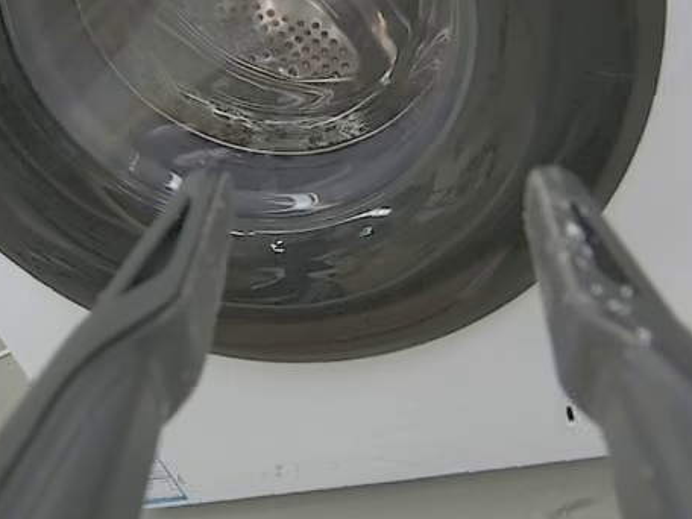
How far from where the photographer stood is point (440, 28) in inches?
17.75

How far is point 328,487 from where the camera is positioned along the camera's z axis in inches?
31.52

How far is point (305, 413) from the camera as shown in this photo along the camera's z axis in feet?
2.266

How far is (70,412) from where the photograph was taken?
0.078m

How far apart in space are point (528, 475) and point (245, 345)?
12.87 inches

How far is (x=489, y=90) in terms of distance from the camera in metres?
0.446

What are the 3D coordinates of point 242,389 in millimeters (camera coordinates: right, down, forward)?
(-91, 111, 676)

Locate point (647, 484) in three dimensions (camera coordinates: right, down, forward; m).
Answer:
(0.029, 0.022, 0.075)

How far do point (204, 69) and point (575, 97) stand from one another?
260mm

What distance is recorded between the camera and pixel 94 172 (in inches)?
21.06

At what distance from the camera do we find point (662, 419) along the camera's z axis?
0.075 metres

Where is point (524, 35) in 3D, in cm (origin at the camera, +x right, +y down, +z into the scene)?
(10.3, -12.9, 41.5)

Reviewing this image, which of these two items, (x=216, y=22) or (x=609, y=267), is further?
(x=216, y=22)

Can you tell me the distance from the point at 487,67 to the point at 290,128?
0.164 meters

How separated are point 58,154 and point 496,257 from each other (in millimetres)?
312

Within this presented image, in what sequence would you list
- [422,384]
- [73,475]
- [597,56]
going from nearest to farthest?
[73,475], [597,56], [422,384]

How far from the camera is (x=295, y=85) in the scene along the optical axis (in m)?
0.522

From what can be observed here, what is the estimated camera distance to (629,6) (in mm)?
377

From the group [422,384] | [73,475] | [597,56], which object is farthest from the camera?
[422,384]

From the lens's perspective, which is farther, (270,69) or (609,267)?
(270,69)

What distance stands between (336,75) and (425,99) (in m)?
0.071

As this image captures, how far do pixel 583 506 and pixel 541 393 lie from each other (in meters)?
0.125
